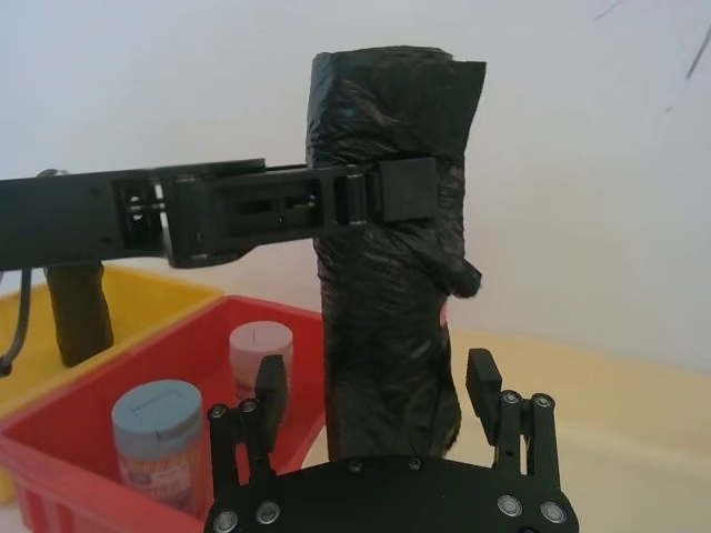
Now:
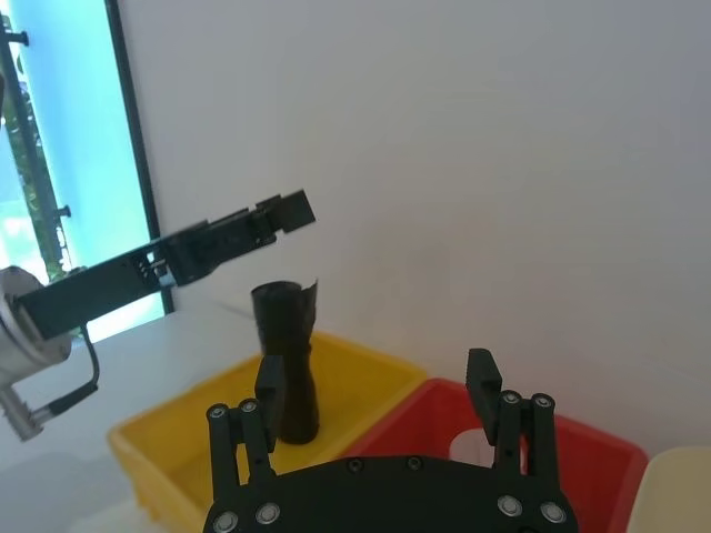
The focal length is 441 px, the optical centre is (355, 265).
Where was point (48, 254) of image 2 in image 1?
out of view
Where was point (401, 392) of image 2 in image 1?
[194, 305]
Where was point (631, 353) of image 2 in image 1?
hidden
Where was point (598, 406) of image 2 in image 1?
hidden
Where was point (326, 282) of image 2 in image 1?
hidden
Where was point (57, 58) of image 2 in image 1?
out of view
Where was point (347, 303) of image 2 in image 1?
hidden
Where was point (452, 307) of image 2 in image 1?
hidden
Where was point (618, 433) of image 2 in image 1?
hidden
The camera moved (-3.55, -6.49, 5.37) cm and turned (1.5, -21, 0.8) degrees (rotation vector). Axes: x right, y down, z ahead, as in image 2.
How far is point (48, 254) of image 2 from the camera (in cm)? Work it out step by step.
Same point in image 1: out of view, so can't triangulate
Estimated depth: about 195.1 cm
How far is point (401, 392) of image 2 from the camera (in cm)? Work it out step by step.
Same point in image 1: (194, 305)
Lens distortion: small
Without the rotation = (194, 305) rotated by (-1.5, 21, -0.8) degrees = (363, 315)
Disparity in y = 315 - 392 = -77 px
Pixels from centre = 315 - 265 = 50 px
Depth = (focal length * move down - pixels from centre * move ahead) / disparity = (441 * (-6.49) - 50 * 5.37) / (-77) = (-2862.09 - 268.5) / (-77) = -3130.59 / (-77) = 40.7 cm
